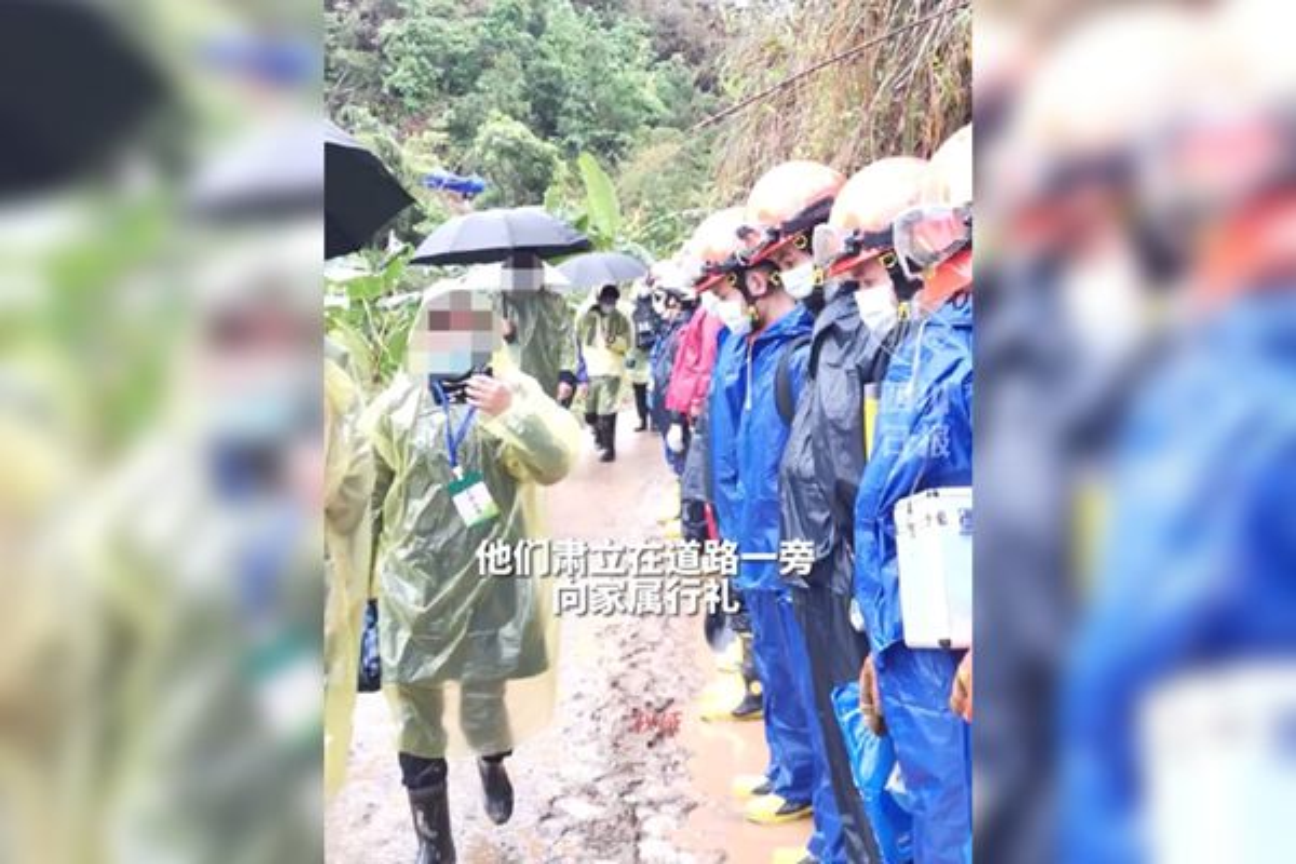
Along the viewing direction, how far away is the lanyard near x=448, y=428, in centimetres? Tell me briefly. The lanyard near x=448, y=428 lies at roughly 436cm from the camera.
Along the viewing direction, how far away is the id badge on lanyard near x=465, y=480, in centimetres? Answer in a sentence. The id badge on lanyard near x=465, y=480 lies at roughly 438cm from the camera.
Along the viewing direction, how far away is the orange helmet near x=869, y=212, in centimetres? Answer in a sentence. The orange helmet near x=869, y=212 lies at roughly 395cm from the camera.
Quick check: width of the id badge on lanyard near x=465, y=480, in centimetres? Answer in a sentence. The width of the id badge on lanyard near x=465, y=480 is 8cm.
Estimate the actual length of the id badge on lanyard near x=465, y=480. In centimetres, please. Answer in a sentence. A ruler laid along the id badge on lanyard near x=465, y=480 would read about 35cm.
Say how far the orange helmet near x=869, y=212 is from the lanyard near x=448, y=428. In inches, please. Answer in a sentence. The direct distance between the orange helmet near x=869, y=212 and the lanyard near x=448, y=428 works out to 46in.
